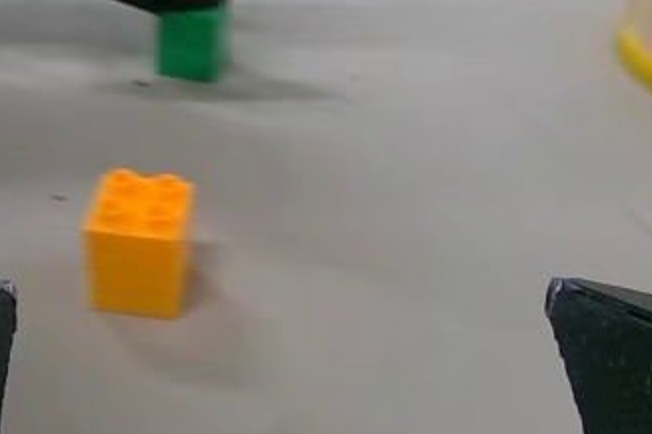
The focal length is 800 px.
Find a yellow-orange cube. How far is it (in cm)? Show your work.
Position in the image: (141, 241)
Opposite edges: (134, 314), (139, 174)
Apparent span = √((139 − 134)² + (314 − 174)²) = 140 px
True span ≈ 4.6 cm
Depth = focal length × true span ÷ apparent span = 800 × 4.6 ÷ 140 = 26.3 cm
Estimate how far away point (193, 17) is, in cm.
35.8
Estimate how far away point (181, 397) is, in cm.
24.0
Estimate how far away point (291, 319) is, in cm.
26.7
